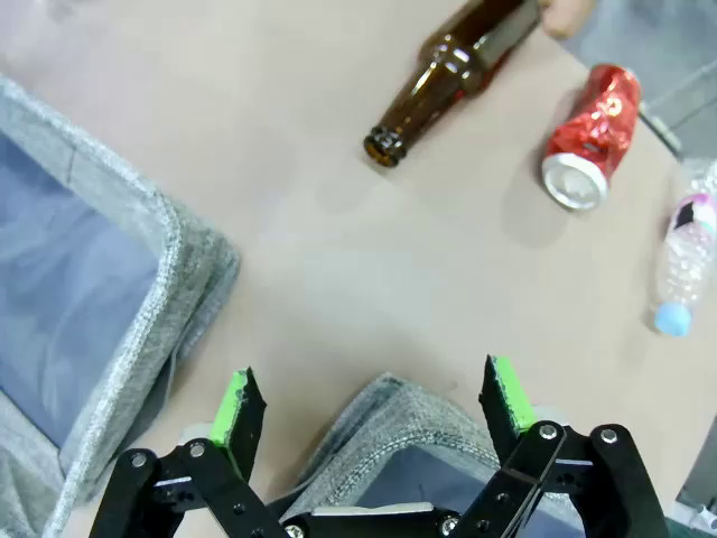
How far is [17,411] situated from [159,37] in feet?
0.989

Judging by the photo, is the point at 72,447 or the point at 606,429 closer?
the point at 606,429

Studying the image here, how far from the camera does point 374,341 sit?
254 mm

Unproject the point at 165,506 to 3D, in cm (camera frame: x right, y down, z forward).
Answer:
(-5.1, 6.0, 8.8)

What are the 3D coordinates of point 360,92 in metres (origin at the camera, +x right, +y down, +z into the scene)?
(0.001, -0.130, 0.267)

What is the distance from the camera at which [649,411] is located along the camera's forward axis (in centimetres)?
27.9

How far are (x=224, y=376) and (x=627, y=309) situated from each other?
1.009 ft

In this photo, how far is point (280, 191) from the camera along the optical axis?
25.5 centimetres

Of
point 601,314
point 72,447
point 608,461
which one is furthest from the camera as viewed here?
point 601,314

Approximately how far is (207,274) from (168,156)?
0.105m

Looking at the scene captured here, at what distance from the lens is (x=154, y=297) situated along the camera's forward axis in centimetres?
14.0

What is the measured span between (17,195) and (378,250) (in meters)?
0.271

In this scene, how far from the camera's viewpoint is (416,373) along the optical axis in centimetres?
25.6

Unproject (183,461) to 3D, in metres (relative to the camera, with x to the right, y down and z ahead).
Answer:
(-0.045, 0.048, 0.092)

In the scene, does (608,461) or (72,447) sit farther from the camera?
(72,447)

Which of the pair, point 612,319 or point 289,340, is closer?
point 289,340

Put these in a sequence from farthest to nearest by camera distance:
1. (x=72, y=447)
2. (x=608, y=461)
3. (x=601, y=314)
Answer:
(x=601, y=314) > (x=72, y=447) > (x=608, y=461)

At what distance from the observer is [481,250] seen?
0.880 feet

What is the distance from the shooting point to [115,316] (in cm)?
22.8

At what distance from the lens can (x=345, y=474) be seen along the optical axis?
149 millimetres

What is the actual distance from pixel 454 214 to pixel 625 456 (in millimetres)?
208

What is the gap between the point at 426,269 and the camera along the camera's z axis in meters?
0.262

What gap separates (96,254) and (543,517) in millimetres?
369
